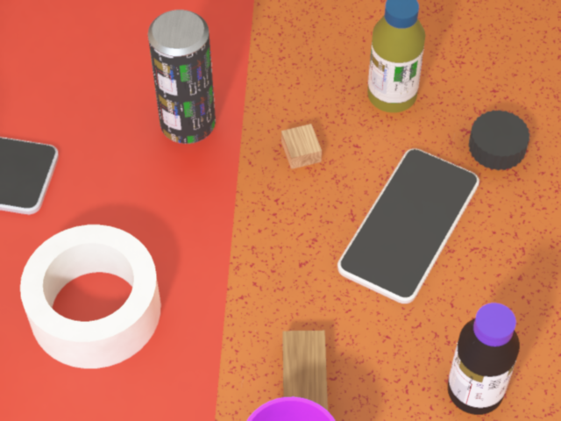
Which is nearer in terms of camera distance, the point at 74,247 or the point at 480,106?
the point at 74,247

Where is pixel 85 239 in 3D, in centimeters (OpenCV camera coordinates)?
(-16.6, 2.5, 106.4)

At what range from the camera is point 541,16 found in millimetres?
1268

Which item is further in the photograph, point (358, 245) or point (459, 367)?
point (358, 245)

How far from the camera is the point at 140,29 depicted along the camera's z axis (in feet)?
4.130

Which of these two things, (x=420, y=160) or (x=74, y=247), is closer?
(x=74, y=247)

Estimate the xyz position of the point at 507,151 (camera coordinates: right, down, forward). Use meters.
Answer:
(0.208, -0.054, 1.147)

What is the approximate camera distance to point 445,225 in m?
1.119

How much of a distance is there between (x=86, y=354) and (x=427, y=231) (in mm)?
319

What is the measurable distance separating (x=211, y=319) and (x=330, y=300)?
0.341ft

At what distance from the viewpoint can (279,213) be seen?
1.136m

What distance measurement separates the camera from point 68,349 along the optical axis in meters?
1.025

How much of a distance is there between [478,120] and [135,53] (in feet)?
1.130

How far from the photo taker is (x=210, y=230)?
1126mm

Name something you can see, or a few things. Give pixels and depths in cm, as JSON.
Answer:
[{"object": "phone", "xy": [408, 225], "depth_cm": 111.9}]

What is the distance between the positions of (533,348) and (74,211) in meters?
0.425

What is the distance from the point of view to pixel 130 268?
1063mm

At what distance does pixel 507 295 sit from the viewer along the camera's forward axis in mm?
1088
